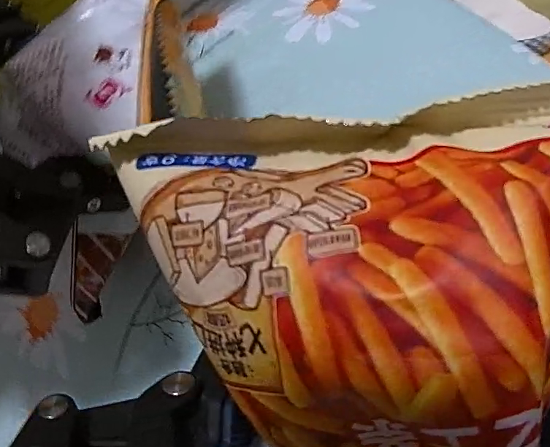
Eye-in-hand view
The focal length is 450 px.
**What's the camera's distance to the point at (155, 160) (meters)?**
approx. 0.081 m

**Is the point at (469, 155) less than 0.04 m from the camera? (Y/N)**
N

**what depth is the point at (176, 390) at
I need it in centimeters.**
approx. 8.4 cm

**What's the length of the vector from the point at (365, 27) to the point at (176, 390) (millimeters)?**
approx. 182 mm

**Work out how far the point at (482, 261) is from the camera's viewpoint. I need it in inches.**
approx. 2.3 in

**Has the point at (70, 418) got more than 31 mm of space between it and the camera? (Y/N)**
Y

